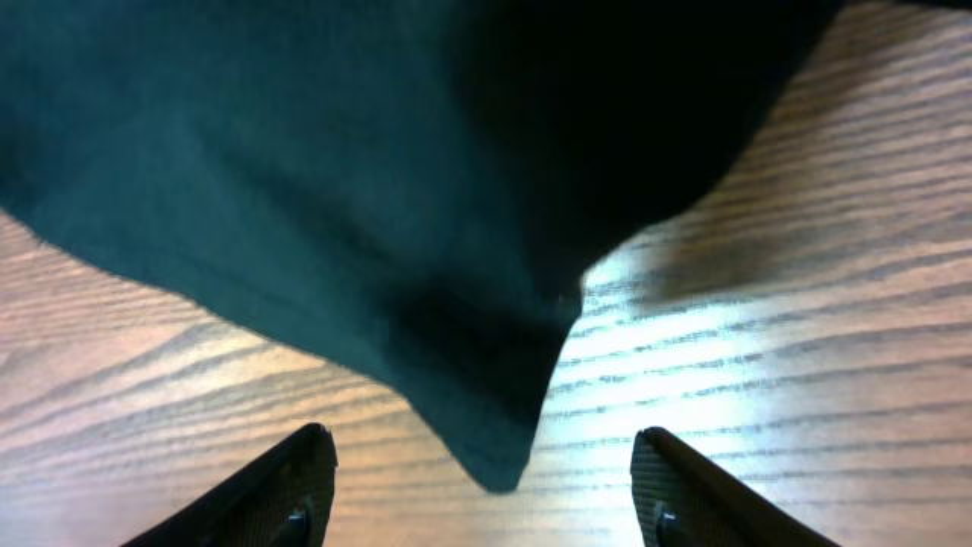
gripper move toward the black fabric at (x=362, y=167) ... left 2.9cm, up 4.5cm, forward 4.6cm
